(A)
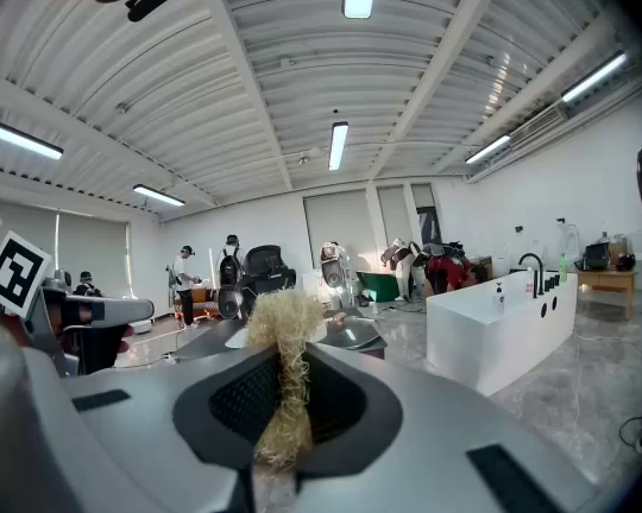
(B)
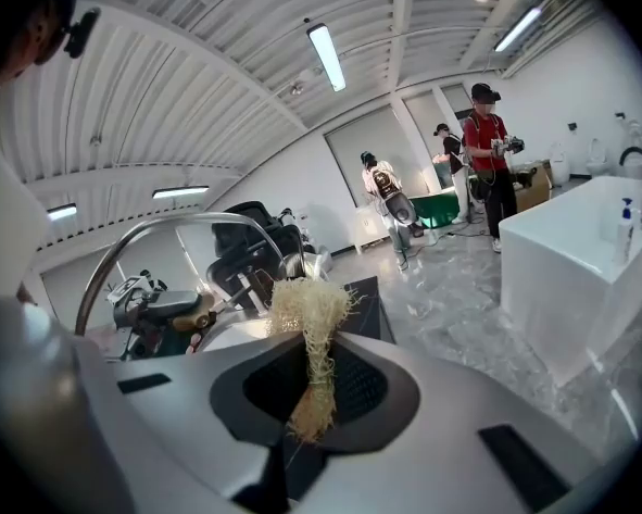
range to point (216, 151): 245cm
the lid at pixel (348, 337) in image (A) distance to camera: 58cm
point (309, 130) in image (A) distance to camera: 235cm
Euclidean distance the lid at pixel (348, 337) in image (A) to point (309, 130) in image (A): 280cm
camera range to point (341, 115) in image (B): 274cm
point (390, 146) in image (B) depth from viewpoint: 282cm
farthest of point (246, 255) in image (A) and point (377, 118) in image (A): Point (377, 118) in image (A)
